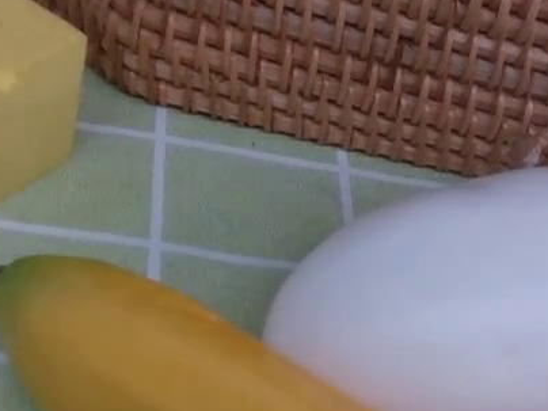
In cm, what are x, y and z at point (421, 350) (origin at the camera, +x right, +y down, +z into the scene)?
(2.9, 2.9, 24.2)

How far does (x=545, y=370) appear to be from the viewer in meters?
0.245

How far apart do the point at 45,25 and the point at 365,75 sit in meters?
0.083

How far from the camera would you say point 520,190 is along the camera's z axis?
26.4cm

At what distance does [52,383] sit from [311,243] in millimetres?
93

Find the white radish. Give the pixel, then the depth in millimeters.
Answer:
[540,299], 244 millimeters

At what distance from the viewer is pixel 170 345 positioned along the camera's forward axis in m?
0.233

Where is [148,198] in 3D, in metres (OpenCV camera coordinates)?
(-0.031, -0.002, 0.309)

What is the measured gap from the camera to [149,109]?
0.335m

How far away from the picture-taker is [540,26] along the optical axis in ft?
1.006

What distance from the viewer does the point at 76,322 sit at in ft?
0.781

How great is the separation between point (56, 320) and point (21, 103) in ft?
0.201

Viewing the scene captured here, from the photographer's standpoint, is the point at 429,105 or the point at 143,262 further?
the point at 429,105

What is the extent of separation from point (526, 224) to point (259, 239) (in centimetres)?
7.8

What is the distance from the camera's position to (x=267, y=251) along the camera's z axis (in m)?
0.305

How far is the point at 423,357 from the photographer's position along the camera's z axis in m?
0.242
